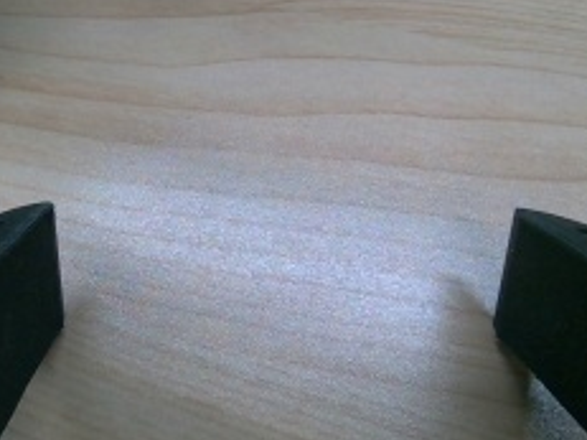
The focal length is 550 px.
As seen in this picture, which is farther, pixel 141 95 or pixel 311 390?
pixel 141 95

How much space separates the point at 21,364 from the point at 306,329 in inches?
2.94

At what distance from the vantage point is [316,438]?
0.13 metres

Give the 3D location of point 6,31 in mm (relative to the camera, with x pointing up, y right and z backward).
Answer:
(65, -99, -178)

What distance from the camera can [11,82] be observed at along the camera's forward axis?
0.552 ft

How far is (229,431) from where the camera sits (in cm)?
12.9

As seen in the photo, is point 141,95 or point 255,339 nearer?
point 255,339

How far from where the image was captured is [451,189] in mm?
166

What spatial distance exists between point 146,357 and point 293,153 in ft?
0.24

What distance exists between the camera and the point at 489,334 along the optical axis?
147 millimetres

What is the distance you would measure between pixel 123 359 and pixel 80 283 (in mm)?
24

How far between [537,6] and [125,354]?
182 millimetres

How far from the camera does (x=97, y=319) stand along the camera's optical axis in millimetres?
138

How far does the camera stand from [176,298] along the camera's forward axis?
0.14 metres

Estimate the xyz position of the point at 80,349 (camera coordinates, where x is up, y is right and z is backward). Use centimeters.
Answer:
(-3.2, -5.3, -13.4)

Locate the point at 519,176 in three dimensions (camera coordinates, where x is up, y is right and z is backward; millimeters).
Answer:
(13, 65, -170)

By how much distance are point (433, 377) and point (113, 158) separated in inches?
4.15

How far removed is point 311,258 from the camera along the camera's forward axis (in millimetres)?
151

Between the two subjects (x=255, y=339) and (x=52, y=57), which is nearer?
(x=255, y=339)

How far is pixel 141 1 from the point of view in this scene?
0.19 m

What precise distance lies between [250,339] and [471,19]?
137 millimetres
